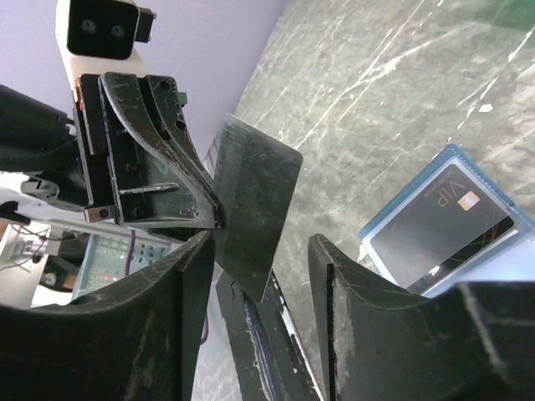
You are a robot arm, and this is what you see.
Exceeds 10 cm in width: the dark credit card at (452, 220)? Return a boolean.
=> False
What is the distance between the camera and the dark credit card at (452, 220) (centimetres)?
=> 21.1
